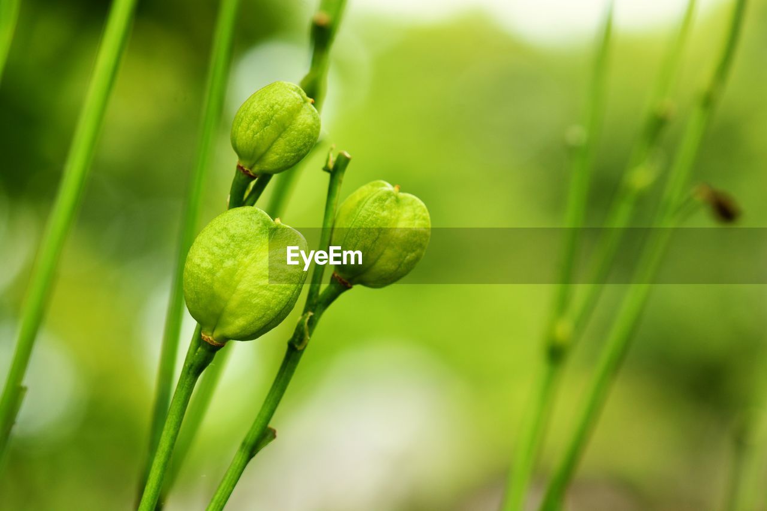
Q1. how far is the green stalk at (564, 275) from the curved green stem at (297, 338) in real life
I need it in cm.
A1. Looks like 7.8 cm.

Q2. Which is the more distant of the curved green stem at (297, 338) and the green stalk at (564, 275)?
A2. The green stalk is the farther one.

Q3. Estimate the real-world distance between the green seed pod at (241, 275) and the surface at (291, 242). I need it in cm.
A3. Straight line: 0.7 cm.

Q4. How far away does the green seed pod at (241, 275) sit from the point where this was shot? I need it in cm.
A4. 11.0 cm or so.

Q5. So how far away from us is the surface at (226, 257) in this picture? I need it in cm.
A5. 11.0 cm or so.

